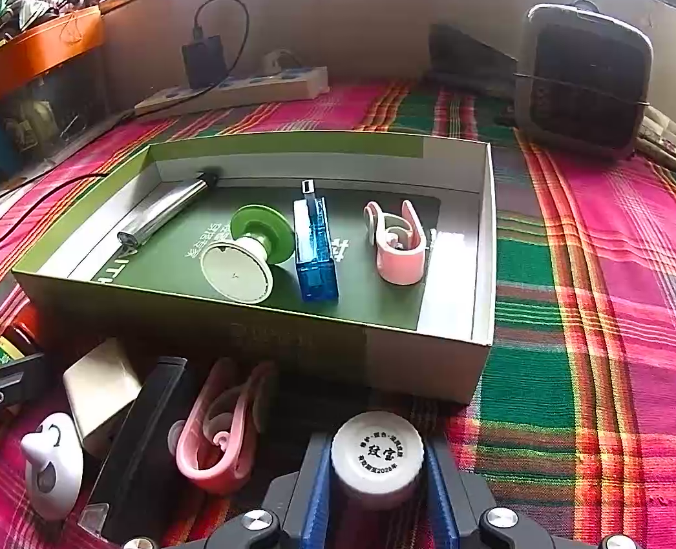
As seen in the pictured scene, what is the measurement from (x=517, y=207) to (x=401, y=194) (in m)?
0.072

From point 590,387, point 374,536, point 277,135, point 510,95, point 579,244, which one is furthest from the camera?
point 510,95

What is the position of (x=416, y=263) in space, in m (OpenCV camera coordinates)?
(0.033, -0.005, 0.168)

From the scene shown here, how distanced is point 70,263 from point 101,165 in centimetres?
21.5

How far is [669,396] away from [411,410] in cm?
11.4

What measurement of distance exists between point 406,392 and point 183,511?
8.9 centimetres

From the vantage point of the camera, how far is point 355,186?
0.242 meters

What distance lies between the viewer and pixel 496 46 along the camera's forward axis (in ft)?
1.352

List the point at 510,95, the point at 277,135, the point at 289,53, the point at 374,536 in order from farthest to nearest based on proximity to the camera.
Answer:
the point at 289,53 > the point at 510,95 > the point at 277,135 > the point at 374,536

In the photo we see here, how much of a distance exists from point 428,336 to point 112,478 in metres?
0.105

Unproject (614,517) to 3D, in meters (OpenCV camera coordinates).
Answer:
(0.090, 0.076, 0.088)

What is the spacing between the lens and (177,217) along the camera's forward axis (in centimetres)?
24.3

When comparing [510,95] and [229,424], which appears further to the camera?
[510,95]

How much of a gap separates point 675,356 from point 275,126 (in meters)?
0.355

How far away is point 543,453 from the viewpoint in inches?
4.37

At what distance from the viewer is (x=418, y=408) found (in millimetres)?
130

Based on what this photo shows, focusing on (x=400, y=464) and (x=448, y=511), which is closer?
(x=448, y=511)

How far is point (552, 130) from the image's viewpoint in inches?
11.41

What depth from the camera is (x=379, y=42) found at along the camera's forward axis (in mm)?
459

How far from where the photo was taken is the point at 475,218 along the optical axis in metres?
0.209

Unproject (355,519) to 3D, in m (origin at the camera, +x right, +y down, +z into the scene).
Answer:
(0.004, 0.074, 0.104)

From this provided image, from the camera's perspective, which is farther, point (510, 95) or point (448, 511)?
point (510, 95)

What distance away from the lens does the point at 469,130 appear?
0.328 metres
